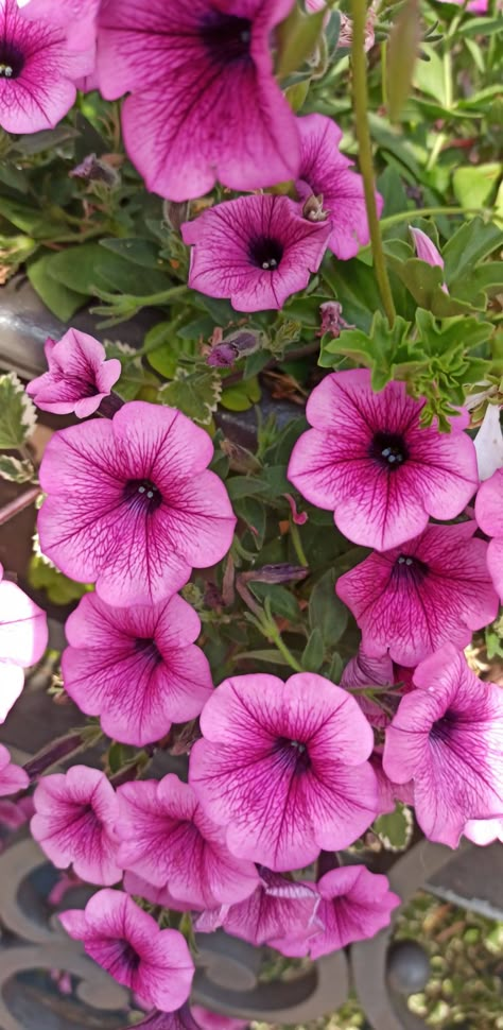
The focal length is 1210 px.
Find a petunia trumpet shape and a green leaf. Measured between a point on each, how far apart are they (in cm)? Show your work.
Petunia trumpet shape: pixel (134, 504), depth ≈ 39.5 cm
Green leaf: pixel (193, 394), depth ≈ 40.8 cm
Gap in the image plane ≈ 4.2 cm
Depth gap = 40.8 − 39.5 = 1.3 cm
Total distance = √(gap in the image plane² + depth gap²) = √(4.2² + 1.3²) = 4.4 cm
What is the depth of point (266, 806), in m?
0.389
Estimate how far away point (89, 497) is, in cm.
38.7
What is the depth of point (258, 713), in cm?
38.6
